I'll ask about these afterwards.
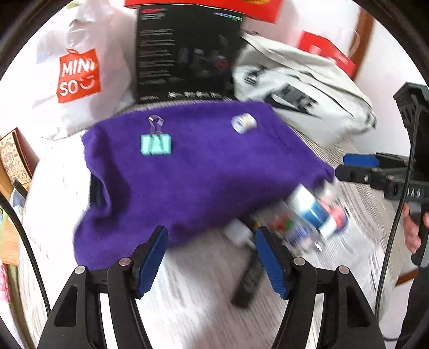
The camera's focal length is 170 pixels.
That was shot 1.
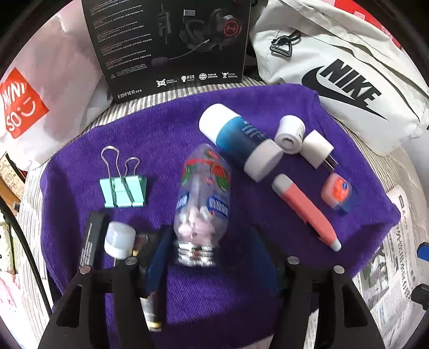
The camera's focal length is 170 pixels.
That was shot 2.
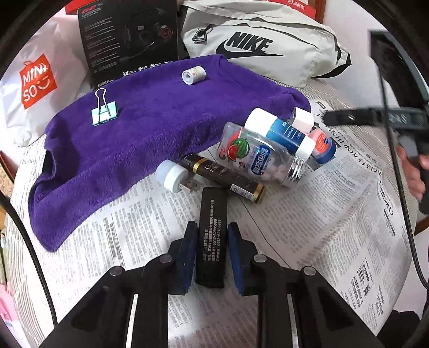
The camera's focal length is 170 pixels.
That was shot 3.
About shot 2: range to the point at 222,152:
15.5 cm.
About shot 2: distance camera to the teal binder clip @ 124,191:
12.5 cm.
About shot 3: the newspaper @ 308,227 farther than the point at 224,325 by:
4.3 cm.
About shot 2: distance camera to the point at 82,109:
16.0 cm.
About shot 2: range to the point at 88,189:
13.6 cm.
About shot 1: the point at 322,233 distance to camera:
17.1 cm.
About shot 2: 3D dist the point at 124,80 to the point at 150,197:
18.3 cm.
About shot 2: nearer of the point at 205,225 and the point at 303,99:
The point at 205,225.
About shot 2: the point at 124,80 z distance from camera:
17.6 cm.
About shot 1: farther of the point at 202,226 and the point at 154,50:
The point at 154,50.
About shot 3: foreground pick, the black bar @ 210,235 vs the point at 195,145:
The black bar @ 210,235.
